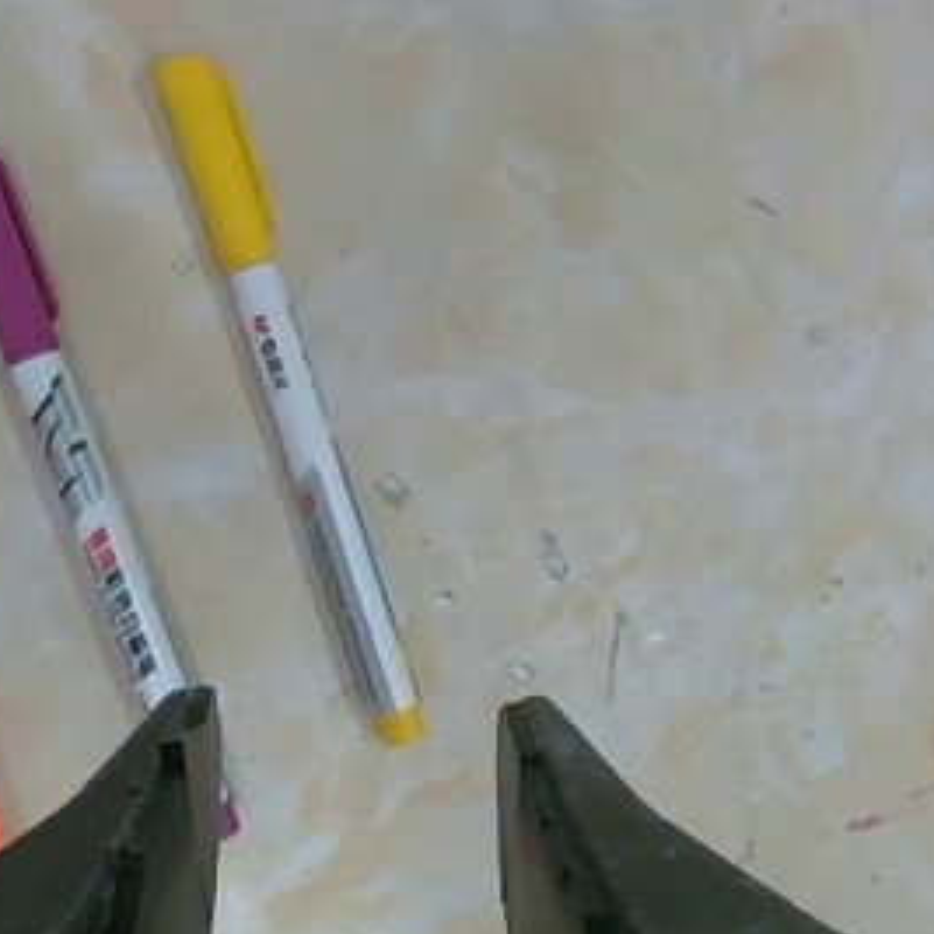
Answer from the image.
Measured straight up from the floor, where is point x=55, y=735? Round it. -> 0 cm
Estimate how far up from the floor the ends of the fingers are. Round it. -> 13 cm
